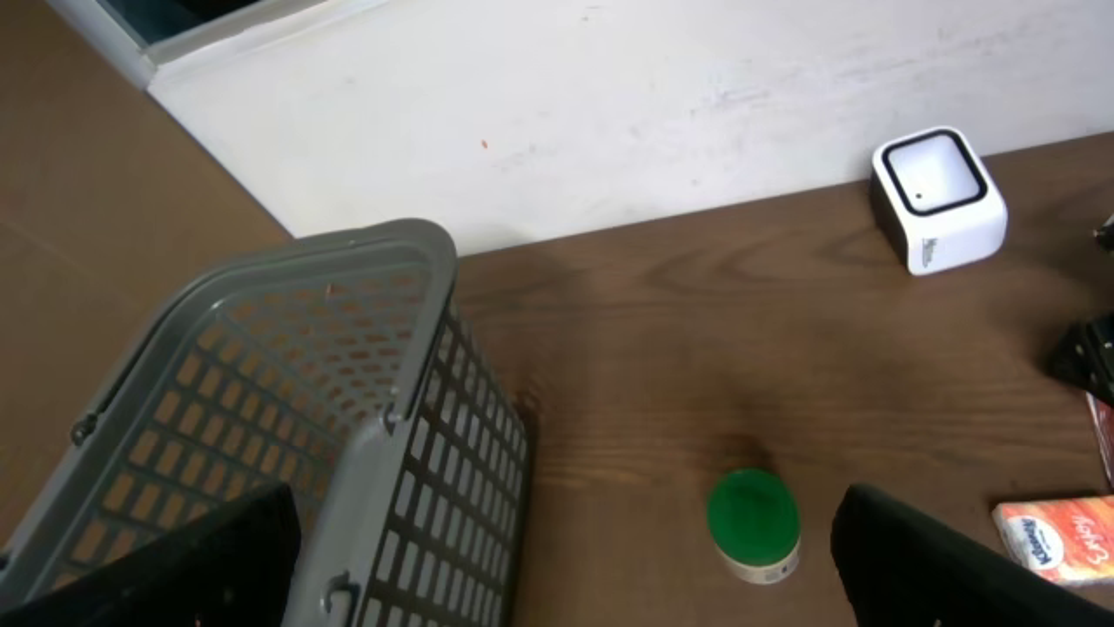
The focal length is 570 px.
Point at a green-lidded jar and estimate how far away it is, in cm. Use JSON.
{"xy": [752, 505], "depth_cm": 41.6}
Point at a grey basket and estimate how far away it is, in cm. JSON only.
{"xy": [303, 377], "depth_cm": 57.8}
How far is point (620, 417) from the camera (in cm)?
58.7
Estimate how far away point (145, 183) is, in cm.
63.1
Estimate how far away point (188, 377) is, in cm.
48.6
